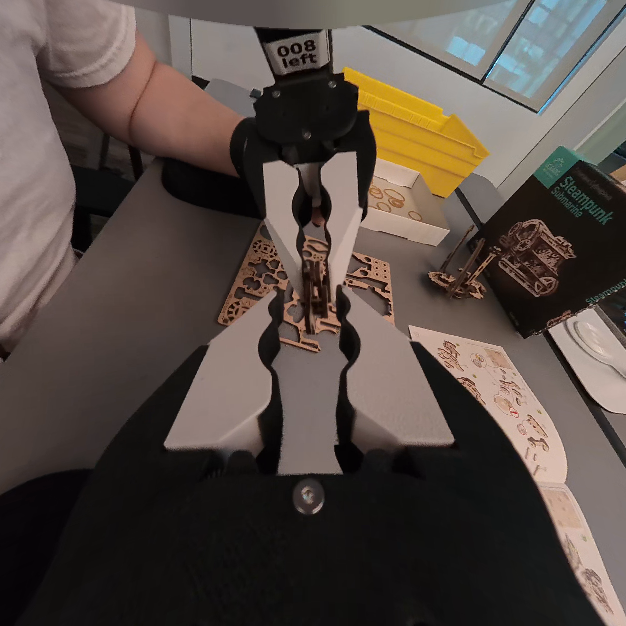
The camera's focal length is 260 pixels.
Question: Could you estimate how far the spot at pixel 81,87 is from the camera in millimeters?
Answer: 259

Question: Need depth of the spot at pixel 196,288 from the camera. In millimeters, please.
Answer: 254

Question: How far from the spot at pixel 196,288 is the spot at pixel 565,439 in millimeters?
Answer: 422

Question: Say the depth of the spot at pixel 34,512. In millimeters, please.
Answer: 130

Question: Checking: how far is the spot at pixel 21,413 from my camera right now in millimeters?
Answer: 163

